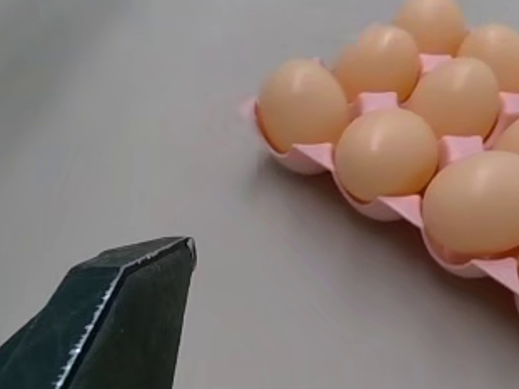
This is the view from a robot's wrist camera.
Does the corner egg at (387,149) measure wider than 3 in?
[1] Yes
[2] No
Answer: [2]
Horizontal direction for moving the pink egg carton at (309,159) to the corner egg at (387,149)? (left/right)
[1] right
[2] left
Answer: [1]
